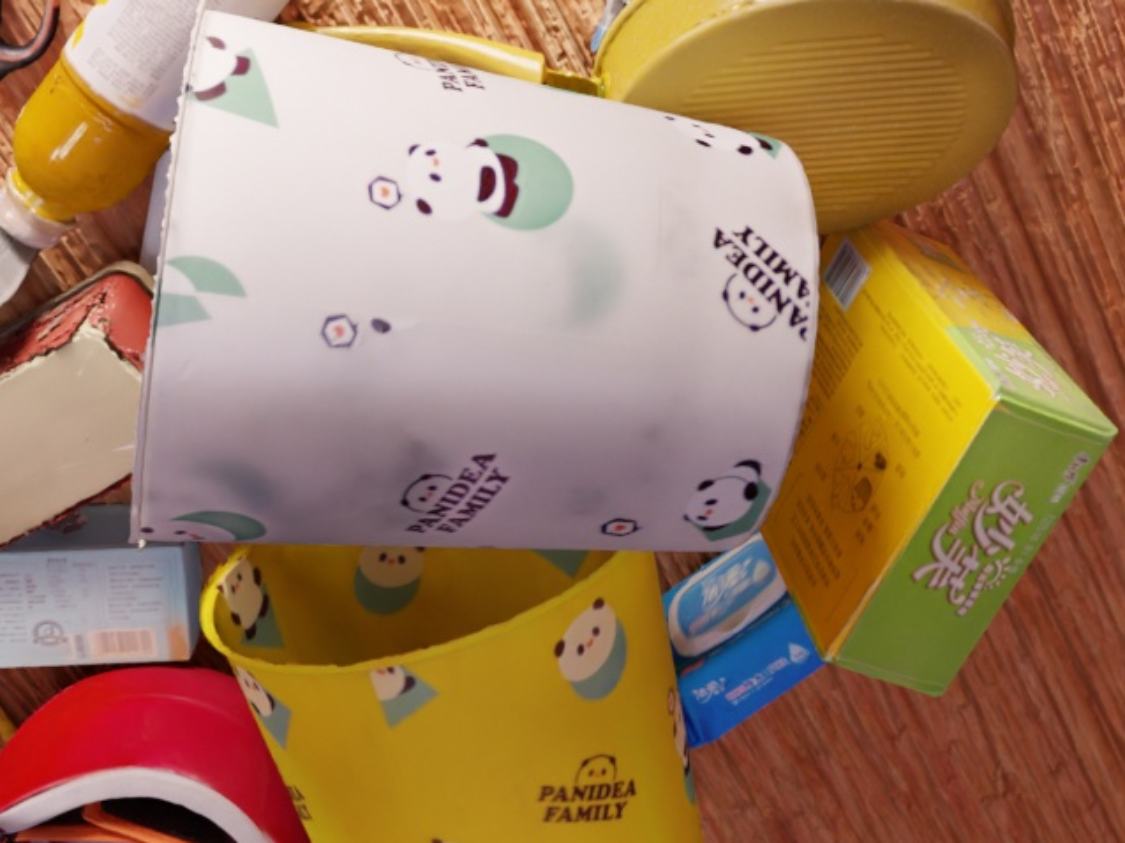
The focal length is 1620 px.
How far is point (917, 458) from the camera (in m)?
0.767
